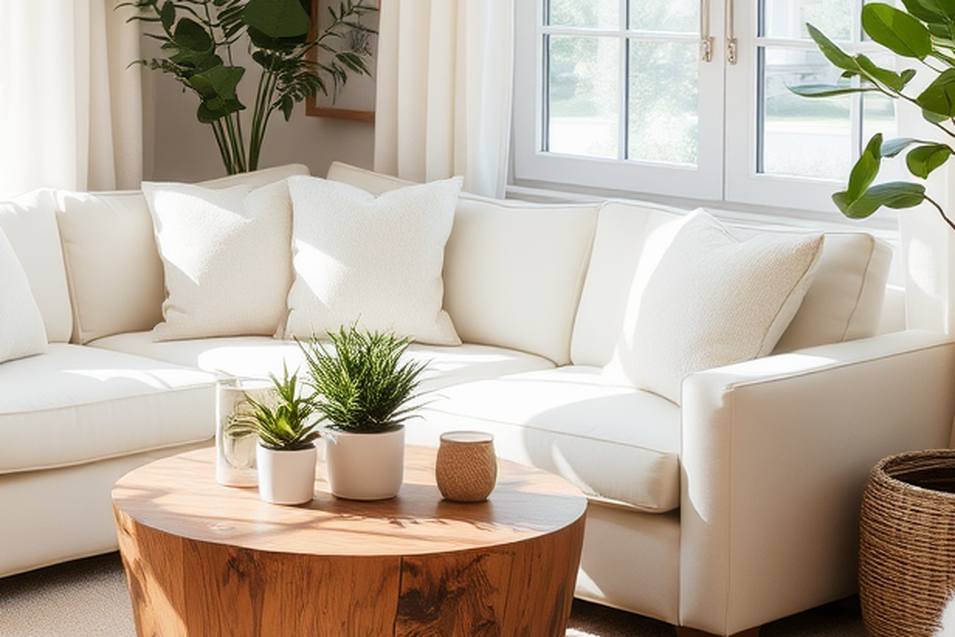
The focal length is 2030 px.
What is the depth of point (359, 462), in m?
3.650
